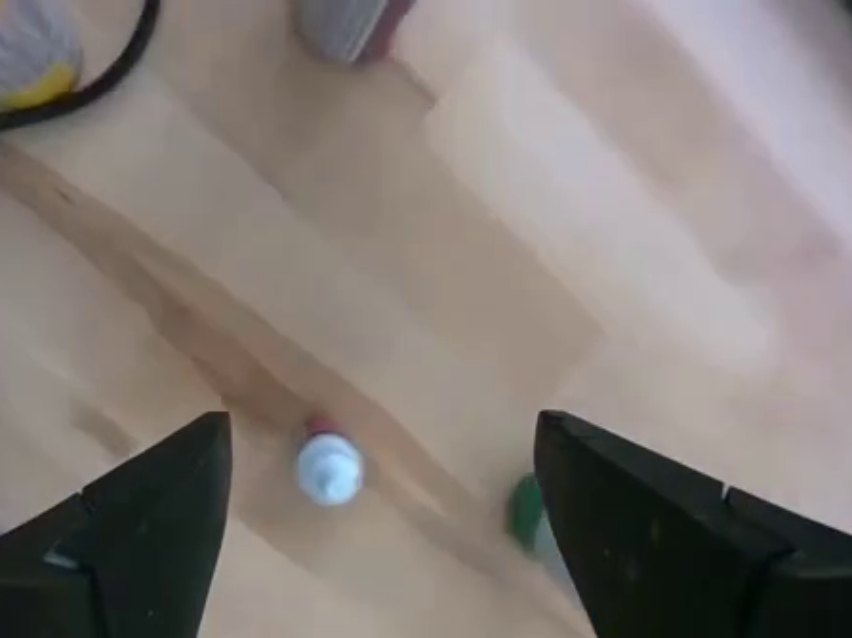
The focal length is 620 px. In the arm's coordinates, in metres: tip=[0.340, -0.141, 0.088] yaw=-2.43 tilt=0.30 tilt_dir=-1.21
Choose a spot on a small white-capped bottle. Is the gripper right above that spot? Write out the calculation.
Small white-capped bottle: pixel (328, 469)
Where the gripper would land: (341, 376)
Gap right in the picture: about -0.008 m
Gap up in the picture: about -0.021 m
Picture right, in the arm's axes = (cos(yaw), sin(yaw)) = (cos(-2.43), sin(-2.43)) = (-0.757, -0.653)
Picture up, in the arm's axes = (-sin(yaw), cos(yaw)) = (0.653, -0.757)
Move = gap right * picture right + gap up * picture up = -0.008 * (-0.757, -0.653) + (-0.021) * (0.653, -0.757) = (-0.008, 0.021) m
New position = tip + move = (0.340, -0.141) + (-0.008, 0.021) = (0.332, -0.120) m
Length of the move = sqrt((-0.008)^2 + 0.021^2) = 0.022 m
Lined up (within 0.02 m)? 0.022 >= 0.02, so no
